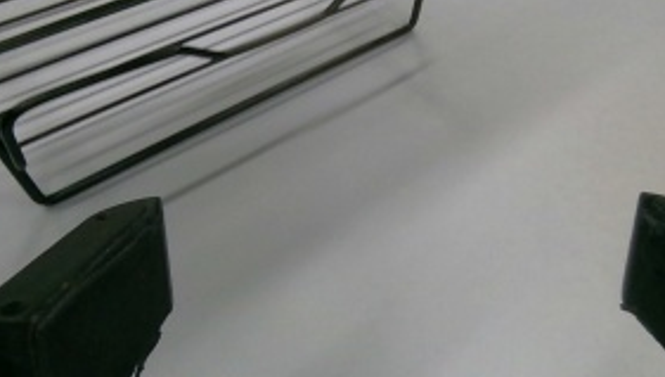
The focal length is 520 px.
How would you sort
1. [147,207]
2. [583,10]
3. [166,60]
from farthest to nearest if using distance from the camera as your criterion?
[583,10], [166,60], [147,207]

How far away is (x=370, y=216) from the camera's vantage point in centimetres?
20.4

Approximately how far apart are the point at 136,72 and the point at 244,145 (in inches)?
2.86

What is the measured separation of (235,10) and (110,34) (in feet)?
0.217

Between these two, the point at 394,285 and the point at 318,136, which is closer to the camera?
the point at 394,285

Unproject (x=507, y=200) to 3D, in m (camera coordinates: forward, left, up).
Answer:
(0.211, -0.072, -0.005)

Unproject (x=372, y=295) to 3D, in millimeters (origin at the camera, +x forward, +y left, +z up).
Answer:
(183, -14, -38)

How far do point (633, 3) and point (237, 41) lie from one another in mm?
239

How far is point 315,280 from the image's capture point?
0.186 metres

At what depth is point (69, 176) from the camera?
21.1 centimetres

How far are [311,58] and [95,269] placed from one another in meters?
0.209

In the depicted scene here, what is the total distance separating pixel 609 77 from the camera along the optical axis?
0.262 metres

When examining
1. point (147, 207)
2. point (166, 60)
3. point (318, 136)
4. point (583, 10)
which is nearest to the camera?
point (147, 207)

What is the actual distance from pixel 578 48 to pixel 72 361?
28.7 centimetres

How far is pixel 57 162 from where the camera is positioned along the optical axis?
215mm

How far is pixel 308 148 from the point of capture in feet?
0.737

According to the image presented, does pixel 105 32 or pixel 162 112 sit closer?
pixel 162 112

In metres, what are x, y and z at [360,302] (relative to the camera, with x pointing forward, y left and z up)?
(0.181, -0.010, -0.040)

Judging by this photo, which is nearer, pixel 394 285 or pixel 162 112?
pixel 394 285

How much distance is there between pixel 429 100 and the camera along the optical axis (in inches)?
9.68

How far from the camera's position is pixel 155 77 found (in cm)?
24.8

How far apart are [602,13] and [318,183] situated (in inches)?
8.36

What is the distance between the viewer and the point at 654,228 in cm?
8.2
